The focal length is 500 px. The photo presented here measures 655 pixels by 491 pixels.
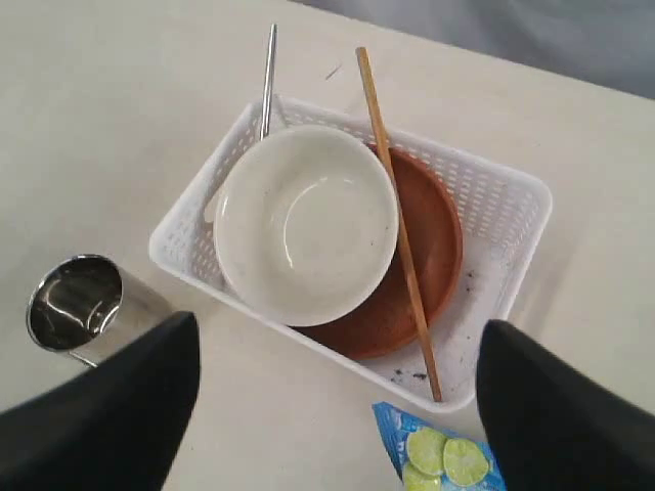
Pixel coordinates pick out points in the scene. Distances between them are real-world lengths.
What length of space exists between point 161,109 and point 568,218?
0.383 meters

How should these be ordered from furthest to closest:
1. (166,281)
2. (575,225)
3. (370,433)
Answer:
1. (166,281)
2. (575,225)
3. (370,433)

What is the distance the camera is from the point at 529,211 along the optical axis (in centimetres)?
30.0

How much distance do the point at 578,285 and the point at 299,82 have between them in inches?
11.94

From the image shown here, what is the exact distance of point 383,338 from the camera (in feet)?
1.075

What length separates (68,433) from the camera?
6.5 cm

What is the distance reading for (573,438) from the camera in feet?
0.256

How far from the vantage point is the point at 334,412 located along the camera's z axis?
34.3 centimetres

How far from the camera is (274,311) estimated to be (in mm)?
316

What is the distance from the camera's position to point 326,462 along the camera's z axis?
1.081 feet

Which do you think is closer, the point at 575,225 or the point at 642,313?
the point at 642,313

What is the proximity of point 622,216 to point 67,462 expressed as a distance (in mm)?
395

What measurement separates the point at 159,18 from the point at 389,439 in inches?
19.93

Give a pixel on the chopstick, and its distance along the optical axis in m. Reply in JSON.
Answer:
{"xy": [402, 238], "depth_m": 0.316}

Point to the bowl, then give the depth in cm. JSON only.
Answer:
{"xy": [305, 224], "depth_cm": 35.9}

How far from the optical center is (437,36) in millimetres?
859

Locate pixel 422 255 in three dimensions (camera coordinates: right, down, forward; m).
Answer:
(0.063, 0.020, 0.331)

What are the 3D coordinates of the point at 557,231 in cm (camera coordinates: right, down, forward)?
(17.0, 0.6, 37.3)

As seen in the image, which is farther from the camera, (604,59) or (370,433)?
(604,59)
